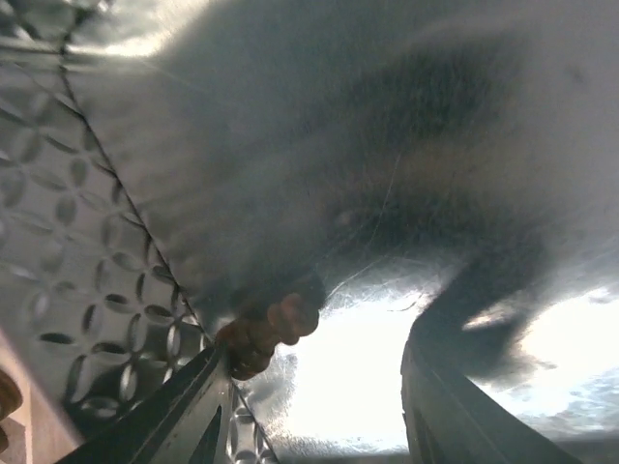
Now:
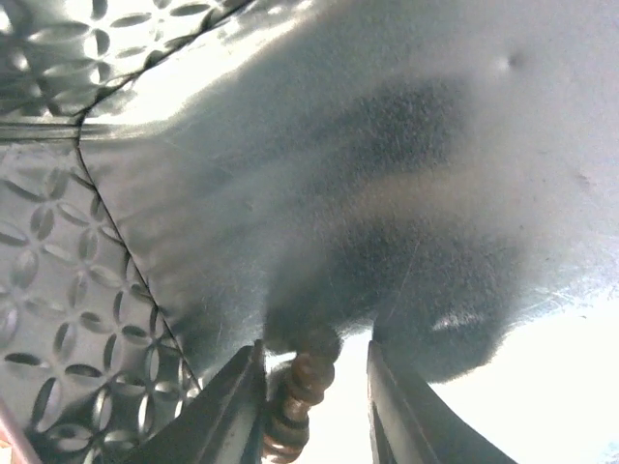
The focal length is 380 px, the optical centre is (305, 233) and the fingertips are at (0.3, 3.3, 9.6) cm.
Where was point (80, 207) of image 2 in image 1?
[69, 135]
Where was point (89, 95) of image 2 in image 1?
[66, 16]
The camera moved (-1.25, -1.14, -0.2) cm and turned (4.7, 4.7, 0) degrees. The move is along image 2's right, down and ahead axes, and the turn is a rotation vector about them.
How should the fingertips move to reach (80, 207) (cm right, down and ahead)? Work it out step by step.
In image 1: (69, 135)
Lens distortion: small
With the camera's turn undone = (69, 135) rotated by (-4.7, -4.7, 0) degrees = (28, 163)
Parallax in x = 28 - 80 = -52 px
Pixels from centre = 28 - 305 = -277 px
Depth = (focal length · move right - pixels from centre · move ahead) / parallax = (380 · (-1.25) - (-277) · (-0.2)) / (-52) = (-475 - 55.4) / (-52) = -530.4 / (-52) = 10.2 cm
Right of the camera = (x - centre x) · depth / focal length = (80 - 305) · 10.2 / 380 = -6.0 cm
Down from the camera = (y - centre y) · depth / focal length = (207 - 233) · 10.2 / 380 = -0.7 cm
Offset = (right, down, depth) - fingertips = (-6.0, -0.7, 10.2) - (0.3, 3.3, 9.6) = (-6.3, -4.0, 0.6) cm
Is that point where the fingertips would close? no
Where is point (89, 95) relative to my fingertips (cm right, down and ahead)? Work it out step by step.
In image 1: (66, 16)
Lens distortion: small
With the camera's turn undone = (66, 16) rotated by (-4.7, -4.7, 0) degrees = (32, 45)
Parallax in x = 32 - 89 = -57 px
Pixels from centre = 32 - 305 = -273 px
Depth = (focal length · move right - pixels from centre · move ahead) / parallax = (380 · (-1.25) - (-273) · (-0.2)) / (-57) = (-475 - 54.6) / (-57) = -529.6 / (-57) = 9.3 cm
Right of the camera = (x - centre x) · depth / focal length = (89 - 305) · 9.3 / 380 = -5.3 cm
Down from the camera = (y - centre y) · depth / focal length = (95 - 233) · 9.3 / 380 = -3.4 cm
Offset = (right, down, depth) - fingertips = (-5.3, -3.4, 9.3) - (0.3, 3.3, 9.6) = (-5.6, -6.7, -0.3) cm
Is that point where the fingertips would close? no
